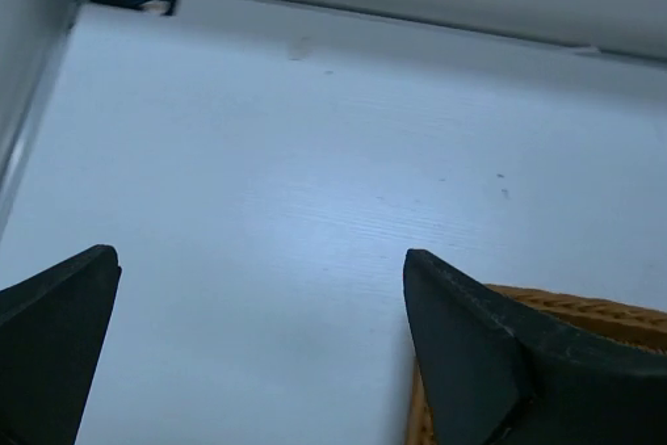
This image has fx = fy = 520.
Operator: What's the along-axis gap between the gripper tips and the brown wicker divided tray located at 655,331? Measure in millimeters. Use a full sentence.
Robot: Only counting the approach direction, the brown wicker divided tray located at 655,331 is forward of the fingertip plane by 108 millimeters.
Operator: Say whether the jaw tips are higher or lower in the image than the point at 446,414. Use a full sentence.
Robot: In the image, the jaw tips appear higher than the point at 446,414.
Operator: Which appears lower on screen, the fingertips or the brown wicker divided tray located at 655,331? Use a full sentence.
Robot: The brown wicker divided tray located at 655,331 is lower in the image.
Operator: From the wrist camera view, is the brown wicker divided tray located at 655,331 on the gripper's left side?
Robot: No.
